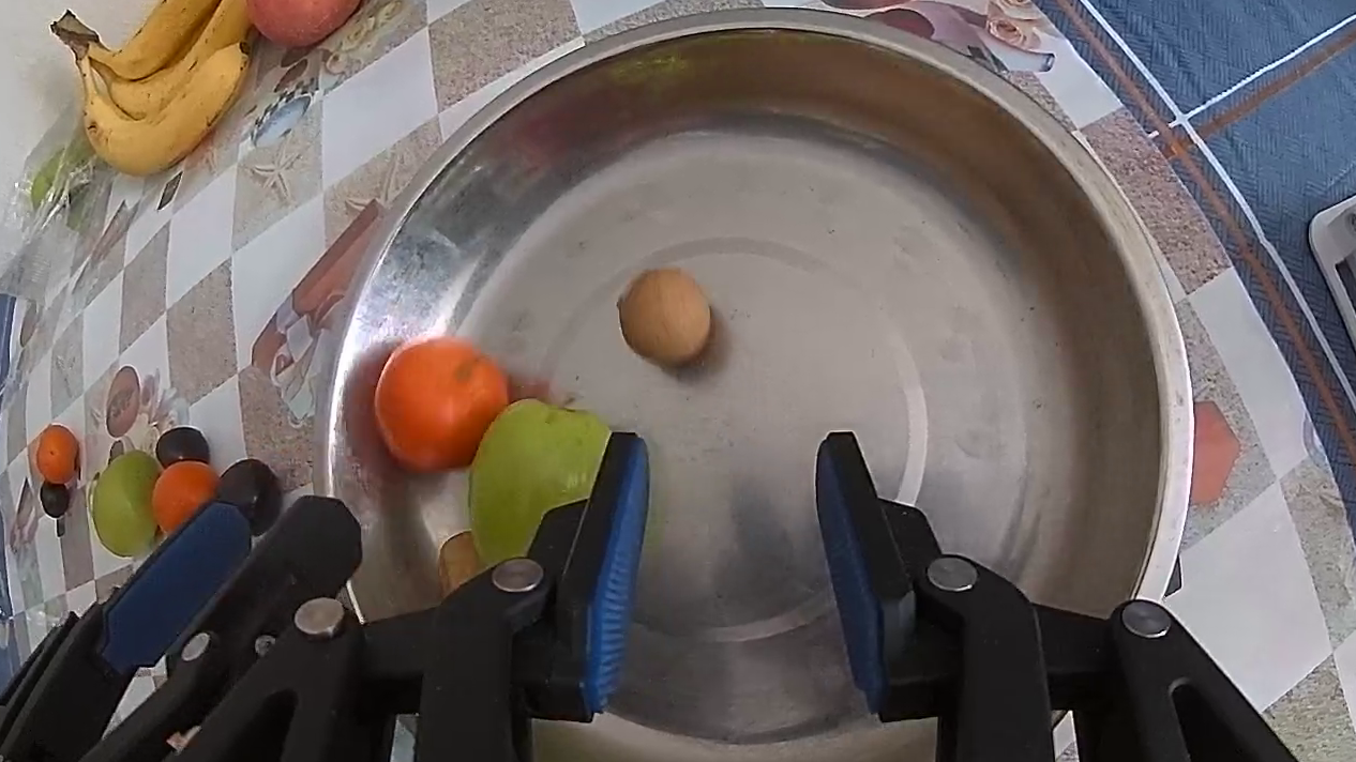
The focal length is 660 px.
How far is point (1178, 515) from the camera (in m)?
0.11
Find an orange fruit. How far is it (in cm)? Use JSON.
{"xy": [440, 391], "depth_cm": 16.5}
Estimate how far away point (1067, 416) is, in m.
0.15
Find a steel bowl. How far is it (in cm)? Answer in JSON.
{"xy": [922, 270], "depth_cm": 17.7}
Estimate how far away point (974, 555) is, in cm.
14.8
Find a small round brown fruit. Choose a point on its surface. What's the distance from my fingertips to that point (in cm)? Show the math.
Where the fingertips would meet: pixel (731, 464), depth ≈ 12.9 cm
Small round brown fruit: pixel (666, 314), depth ≈ 17.7 cm
Forward = object depth - fingertip depth = 17.7 - 12.9 = 4.8 cm
Right of the fingertips ≈ -1.7 cm
Down from the fingertips ≈ -2.8 cm
Distance = sqrt(forward^2 + right^2 + down^2) = sqrt(4.8^2 + (-1.7)^2 + (-2.8)^2) = 5.8 cm
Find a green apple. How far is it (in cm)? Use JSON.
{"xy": [542, 454], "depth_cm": 14.8}
